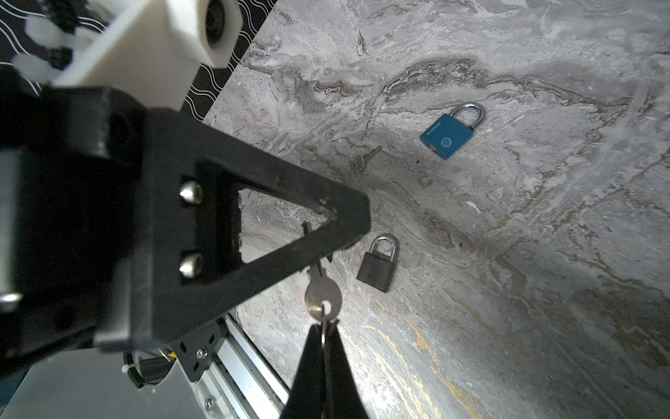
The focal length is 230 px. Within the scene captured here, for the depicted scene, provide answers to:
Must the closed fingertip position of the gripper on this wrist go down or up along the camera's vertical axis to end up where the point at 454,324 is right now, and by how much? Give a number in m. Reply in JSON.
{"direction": "down", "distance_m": 0.046}

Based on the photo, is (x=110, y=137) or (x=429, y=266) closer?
(x=110, y=137)

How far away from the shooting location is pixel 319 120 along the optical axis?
1.146 ft

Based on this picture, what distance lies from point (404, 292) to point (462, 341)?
56 mm

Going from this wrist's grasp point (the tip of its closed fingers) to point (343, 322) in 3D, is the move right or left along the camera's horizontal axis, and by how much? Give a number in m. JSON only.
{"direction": "right", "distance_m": 0.022}

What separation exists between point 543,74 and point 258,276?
0.320 meters

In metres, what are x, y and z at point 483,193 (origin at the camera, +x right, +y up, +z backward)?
(0.152, 0.009, -0.222)

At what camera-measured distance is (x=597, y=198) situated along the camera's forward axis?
0.608ft

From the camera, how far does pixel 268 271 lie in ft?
0.251

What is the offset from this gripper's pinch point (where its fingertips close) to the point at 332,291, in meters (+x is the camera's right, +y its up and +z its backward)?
(0.005, 0.016, -0.004)

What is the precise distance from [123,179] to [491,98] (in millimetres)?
312

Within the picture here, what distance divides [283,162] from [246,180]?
0.047 feet

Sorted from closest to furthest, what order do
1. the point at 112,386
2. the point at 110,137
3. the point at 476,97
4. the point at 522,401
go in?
the point at 110,137 → the point at 522,401 → the point at 476,97 → the point at 112,386

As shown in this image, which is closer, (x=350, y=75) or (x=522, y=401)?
(x=522, y=401)

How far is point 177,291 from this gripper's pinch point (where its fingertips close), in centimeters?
5.7

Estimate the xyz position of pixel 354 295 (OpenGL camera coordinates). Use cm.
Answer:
(3.2, -9.0, -24.5)

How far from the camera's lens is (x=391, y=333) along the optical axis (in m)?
0.218

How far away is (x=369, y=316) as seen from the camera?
23.2 centimetres

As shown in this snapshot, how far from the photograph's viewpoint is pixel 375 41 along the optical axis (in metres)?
0.351

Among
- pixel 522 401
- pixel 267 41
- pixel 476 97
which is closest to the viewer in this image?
pixel 522 401

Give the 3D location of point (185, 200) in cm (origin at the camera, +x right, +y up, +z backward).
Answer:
(-4.2, 0.1, -7.2)

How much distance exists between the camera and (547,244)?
190 millimetres

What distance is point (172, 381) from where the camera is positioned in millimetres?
304

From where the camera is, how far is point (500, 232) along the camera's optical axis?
207 millimetres

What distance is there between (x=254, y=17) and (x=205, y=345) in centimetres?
65.5
